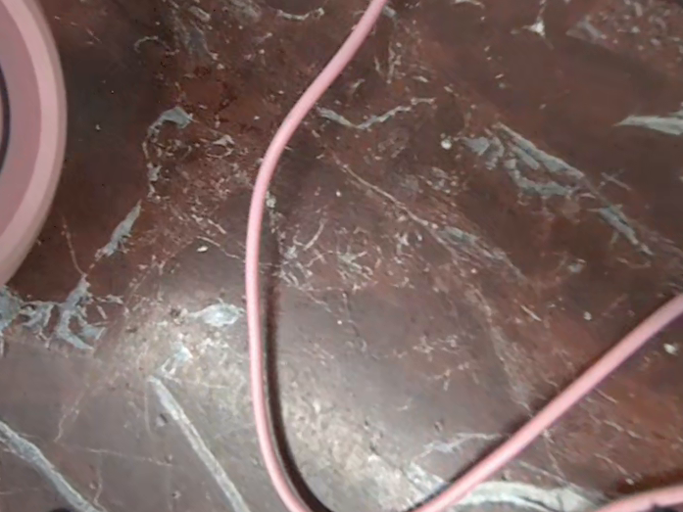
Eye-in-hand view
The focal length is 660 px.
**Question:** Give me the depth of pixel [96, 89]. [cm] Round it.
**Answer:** 23

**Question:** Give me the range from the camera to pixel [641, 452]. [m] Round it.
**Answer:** 0.20

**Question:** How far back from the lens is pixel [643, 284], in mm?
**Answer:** 190

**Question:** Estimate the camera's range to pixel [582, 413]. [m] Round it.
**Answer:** 0.20

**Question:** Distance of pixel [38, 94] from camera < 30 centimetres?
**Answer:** yep

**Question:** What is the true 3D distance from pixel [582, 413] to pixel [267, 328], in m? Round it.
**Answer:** 0.10

